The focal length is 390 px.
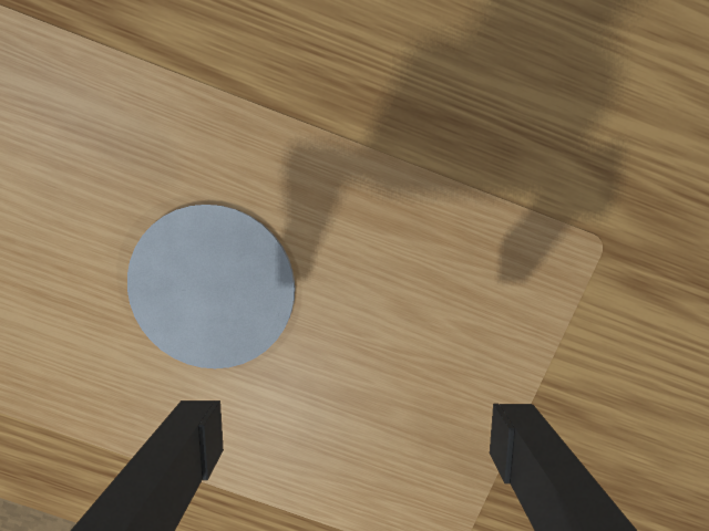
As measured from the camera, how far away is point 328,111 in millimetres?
204

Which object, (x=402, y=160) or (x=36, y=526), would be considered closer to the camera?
(x=402, y=160)

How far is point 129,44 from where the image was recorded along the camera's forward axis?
200 millimetres

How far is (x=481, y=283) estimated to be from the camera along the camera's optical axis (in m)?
0.215

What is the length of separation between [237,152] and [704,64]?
0.242 metres

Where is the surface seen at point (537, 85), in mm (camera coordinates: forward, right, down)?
(201, 94, -92)

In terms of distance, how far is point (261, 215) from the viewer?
0.692ft

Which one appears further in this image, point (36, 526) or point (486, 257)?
point (36, 526)

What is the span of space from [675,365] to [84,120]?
34.9 centimetres

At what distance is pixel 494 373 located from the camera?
222mm

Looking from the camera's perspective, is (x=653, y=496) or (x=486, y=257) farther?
(x=653, y=496)

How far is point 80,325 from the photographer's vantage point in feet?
0.725

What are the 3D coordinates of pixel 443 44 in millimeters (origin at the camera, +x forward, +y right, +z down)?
(198, 45, -112)

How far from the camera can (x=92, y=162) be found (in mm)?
208

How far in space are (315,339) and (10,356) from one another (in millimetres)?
175

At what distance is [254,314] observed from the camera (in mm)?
215

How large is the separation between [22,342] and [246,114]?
181 mm

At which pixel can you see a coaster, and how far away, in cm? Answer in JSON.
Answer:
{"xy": [211, 285], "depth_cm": 21.3}
